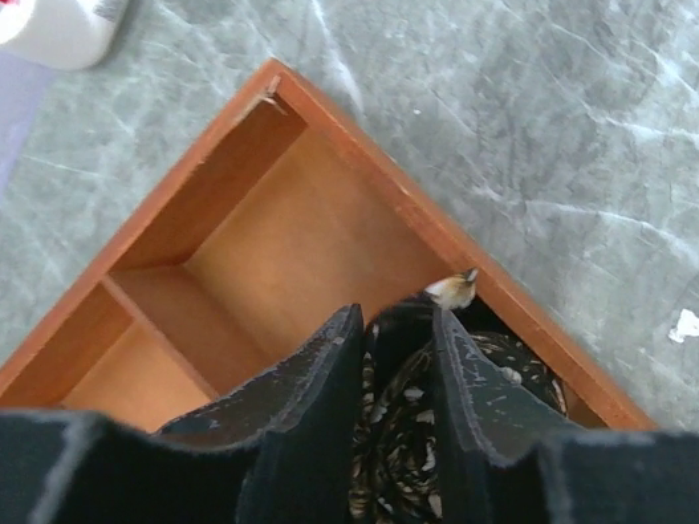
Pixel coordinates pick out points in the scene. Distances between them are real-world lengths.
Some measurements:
spatial distance pixel column 358, row 323 to pixel column 671, row 145: 13 centimeters
camera range to pixel column 671, row 145: 19 centimeters
pixel column 360, row 494 distance to camera: 16 centimeters
pixel column 211, row 125 camera depth: 18 centimeters
pixel column 360, row 494 → pixel column 211, row 125 length: 12 centimeters
depth to pixel column 145, row 146: 24 centimeters
